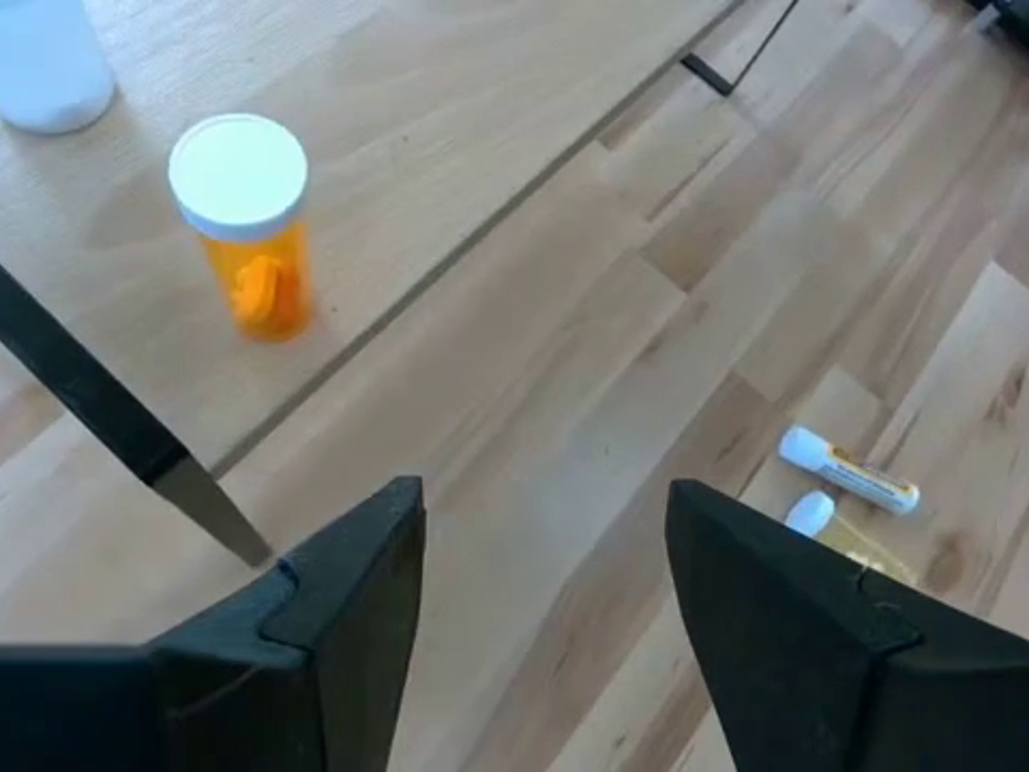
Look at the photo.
- How far is the orange bottle at column 236, row 168 from where the picture was taken in meters? Reply in plain English.
- Estimated at 0.135 m.
- Compute the depth of the white bottle at column 807, row 449 in camera coordinates. Give it in meters. Reply in plain English.
- I'd say 0.363 m.
- Can you estimate how wide the orange bottle at column 236, row 168 actually is in meters? Reply in plain English.
- roughly 0.021 m
